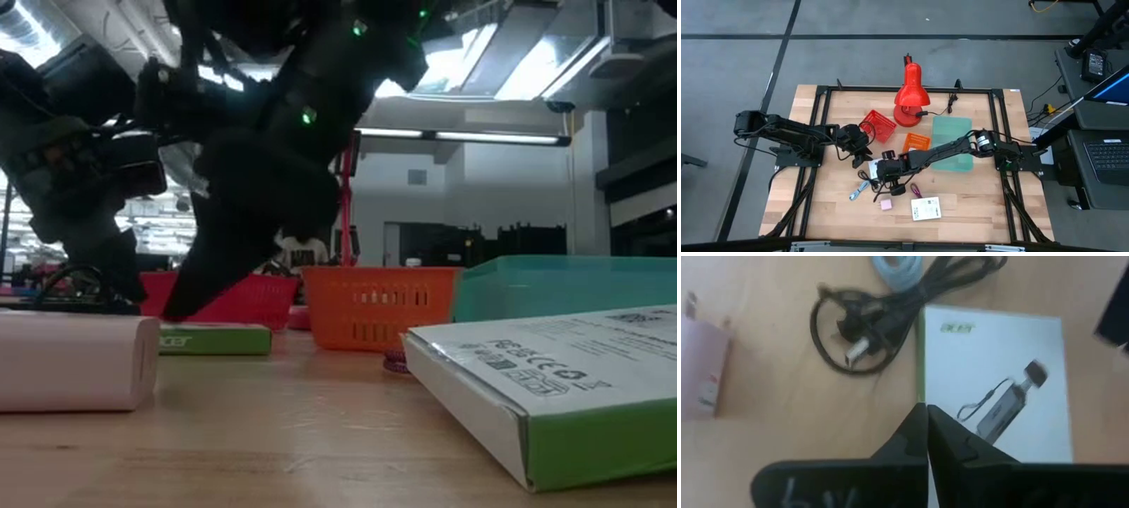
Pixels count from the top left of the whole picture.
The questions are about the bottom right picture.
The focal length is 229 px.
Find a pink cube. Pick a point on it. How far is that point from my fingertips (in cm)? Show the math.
Where the fingertips would meet: pixel (926, 420), depth ≈ 10.9 cm
Pink cube: pixel (703, 367), depth ≈ 10.2 cm
Ahead = object depth - fingertip depth = 10.2 - 10.9 = -0.7 cm
Right of the fingertips ≈ -10.1 cm
Down from the fingertips ≈ -2.5 cm
Straight-line distance = √(ahead² + right² + down²) = √((-0.7)² + (-10.1)² + (-2.5)²) = 10.4 cm
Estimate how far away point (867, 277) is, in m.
0.137
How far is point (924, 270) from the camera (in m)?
0.142
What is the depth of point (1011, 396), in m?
0.132
